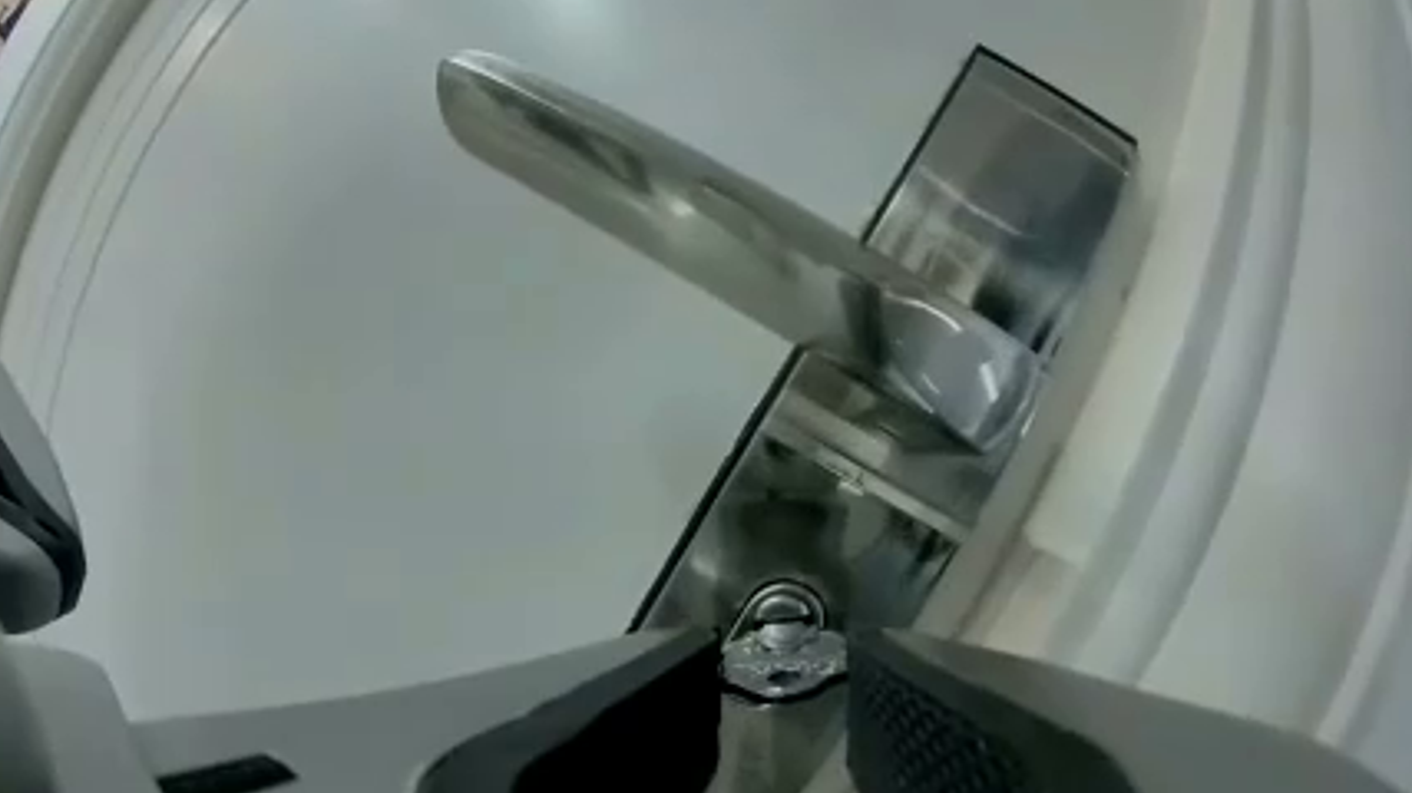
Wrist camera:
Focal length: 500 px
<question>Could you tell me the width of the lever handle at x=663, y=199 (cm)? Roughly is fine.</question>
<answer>Around 2 centimeters.</answer>
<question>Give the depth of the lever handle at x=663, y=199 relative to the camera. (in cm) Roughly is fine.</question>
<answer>Around 8 centimeters.</answer>
